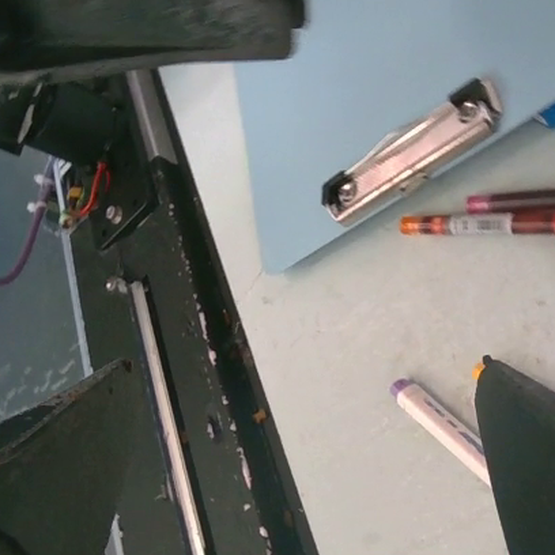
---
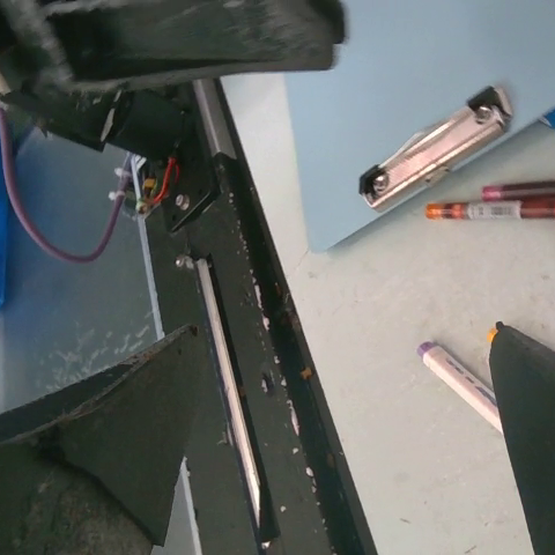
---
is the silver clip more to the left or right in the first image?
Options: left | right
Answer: right
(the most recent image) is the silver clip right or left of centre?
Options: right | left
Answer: right
